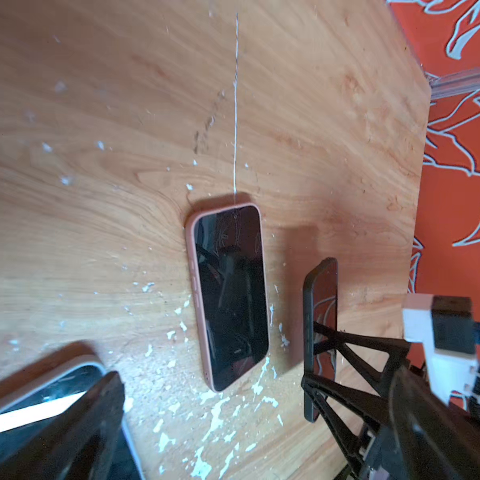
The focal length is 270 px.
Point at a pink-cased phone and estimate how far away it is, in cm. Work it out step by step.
Pixel: (228, 291)
Endpoints: (221, 203), (234, 382)
Size in pixels = sqrt((234 - 221)^2 + (382 - 203)^2) = 179 px
Physical size ≈ 15.3 cm
Distance = focal length * physical size / size in pixels = 270 * 15.3 / 179 = 23.1 cm
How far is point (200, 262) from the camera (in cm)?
20.8
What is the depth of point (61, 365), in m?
0.156
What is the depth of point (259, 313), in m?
0.260
